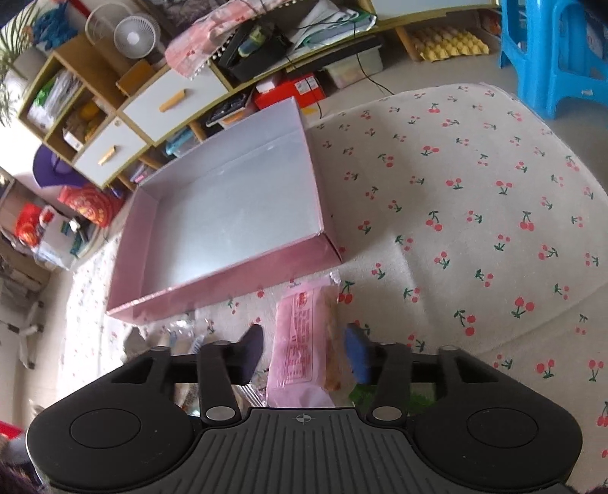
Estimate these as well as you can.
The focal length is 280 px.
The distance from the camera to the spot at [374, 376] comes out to 8.9 centimeters.
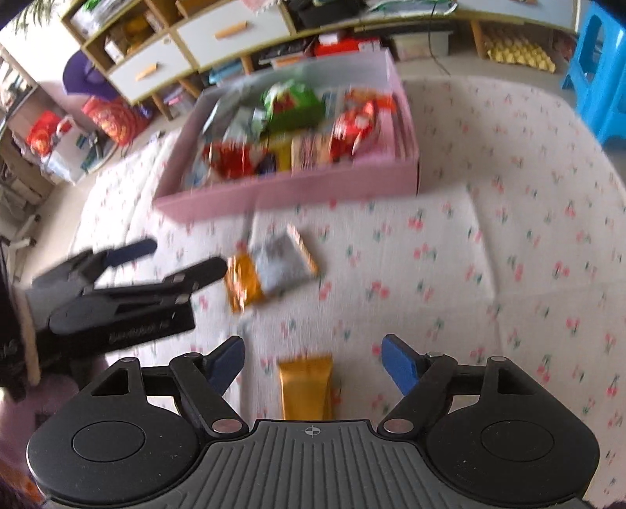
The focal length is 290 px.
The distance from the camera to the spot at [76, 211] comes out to 117.2 centimeters.
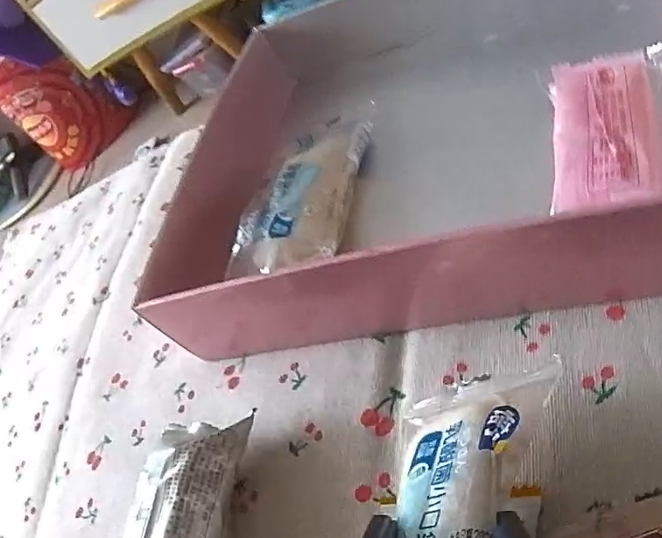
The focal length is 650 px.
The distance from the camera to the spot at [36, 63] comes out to 124.2 centimeters.
